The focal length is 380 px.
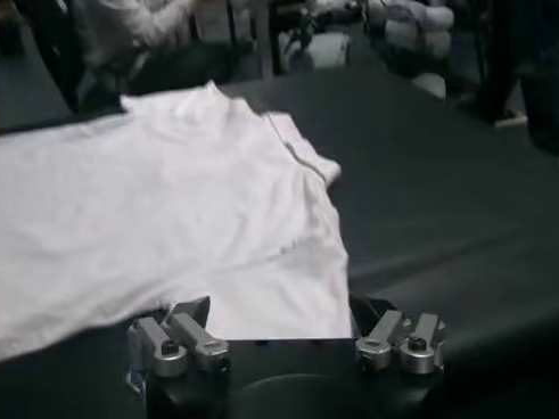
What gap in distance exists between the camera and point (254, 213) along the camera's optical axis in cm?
34.4

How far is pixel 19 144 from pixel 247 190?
1.039 feet

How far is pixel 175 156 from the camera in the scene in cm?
41.2

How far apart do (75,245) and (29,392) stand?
0.129 m

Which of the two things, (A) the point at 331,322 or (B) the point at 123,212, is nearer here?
(A) the point at 331,322

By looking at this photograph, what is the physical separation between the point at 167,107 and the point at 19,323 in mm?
307

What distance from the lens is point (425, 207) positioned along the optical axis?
1.090ft

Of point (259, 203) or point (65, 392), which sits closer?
point (65, 392)

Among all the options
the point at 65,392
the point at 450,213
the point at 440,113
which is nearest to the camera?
the point at 65,392

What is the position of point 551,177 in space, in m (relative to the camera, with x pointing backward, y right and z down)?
(-0.343, 0.242, -0.029)

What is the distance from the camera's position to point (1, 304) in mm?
292

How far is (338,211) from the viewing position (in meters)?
0.336

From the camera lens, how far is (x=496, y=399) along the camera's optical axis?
0.247 metres

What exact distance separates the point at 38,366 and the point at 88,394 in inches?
1.94

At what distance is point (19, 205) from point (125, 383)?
0.247 metres

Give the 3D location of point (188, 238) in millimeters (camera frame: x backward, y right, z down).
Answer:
(-330, -81, 26)

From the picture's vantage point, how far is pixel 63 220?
0.354 m

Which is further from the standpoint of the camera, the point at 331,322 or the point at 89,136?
the point at 89,136

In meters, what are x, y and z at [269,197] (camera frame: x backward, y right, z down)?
(-0.355, -0.010, -0.011)

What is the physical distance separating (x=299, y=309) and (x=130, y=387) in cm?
12.4

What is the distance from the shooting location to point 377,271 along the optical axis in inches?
11.46

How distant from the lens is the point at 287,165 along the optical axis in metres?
0.383

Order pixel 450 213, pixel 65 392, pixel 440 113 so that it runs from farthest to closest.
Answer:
pixel 440 113 > pixel 450 213 > pixel 65 392
